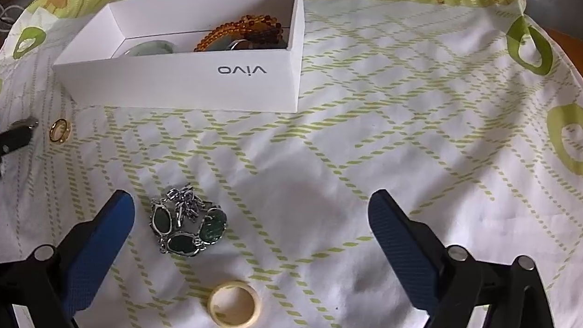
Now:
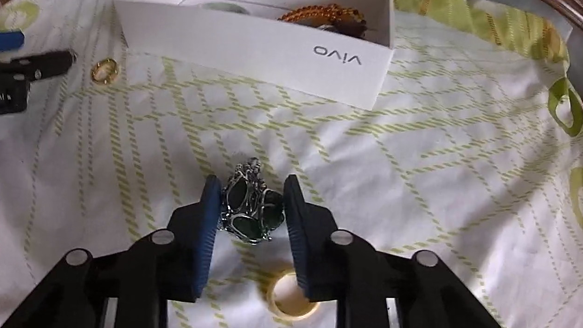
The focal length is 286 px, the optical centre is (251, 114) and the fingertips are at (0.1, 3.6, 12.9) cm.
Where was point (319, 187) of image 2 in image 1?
[247, 199]
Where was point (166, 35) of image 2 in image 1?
[103, 87]
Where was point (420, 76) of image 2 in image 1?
[351, 62]
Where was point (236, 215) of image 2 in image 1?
[172, 237]
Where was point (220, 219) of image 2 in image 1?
[160, 245]
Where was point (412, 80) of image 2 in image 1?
[342, 69]
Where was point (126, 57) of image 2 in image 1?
[75, 114]
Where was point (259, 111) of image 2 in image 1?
[187, 139]
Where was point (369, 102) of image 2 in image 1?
[292, 104]
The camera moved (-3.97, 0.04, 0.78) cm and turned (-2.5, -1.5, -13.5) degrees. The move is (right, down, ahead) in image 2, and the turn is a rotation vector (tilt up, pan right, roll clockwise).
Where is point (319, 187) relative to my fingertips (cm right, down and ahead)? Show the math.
Same point in image 1: (247, 199)
Lens distortion: small
With the camera's turn undone = (247, 199) rotated by (2.5, 1.5, 13.5) degrees = (236, 183)
Parallax in x = 236 - 319 = -83 px
Pixels from centre = 236 - 251 = -15 px
Depth = (focal length * move right - pixels from centre * move ahead) / parallax = (286 * (-3.97) - (-15) * 0.78) / (-83) = (-1135.42 - (-11.7)) / (-83) = -1123.72 / (-83) = 13.5 cm
Right of the camera = (x - centre x) * depth / focal length = (319 - 251) * 13.5 / 286 = 3.2 cm
Down from the camera = (y - centre y) * depth / focal length = (187 - 114) * 13.5 / 286 = 3.4 cm
From the fingertips = (right, down, depth) - fingertips = (3.2, 3.4, 13.5) - (0.1, 3.6, 12.9) = (3.1, -0.2, 0.6) cm
Would closing now pinch that exact spot? maybe
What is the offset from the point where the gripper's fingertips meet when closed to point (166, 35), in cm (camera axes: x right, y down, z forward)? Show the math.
Same point in image 1: (103, 87)
Lens distortion: too large to triangulate
Depth: about 18.2 cm
Right of the camera: about -5.8 cm
Down from the camera: about -5.3 cm
From the fingertips = (right, down, depth) - fingertips = (-5.8, -5.3, 18.2) - (0.1, 3.6, 12.9) = (-5.9, -8.9, 5.3) cm
Would closing now pinch that exact spot? no
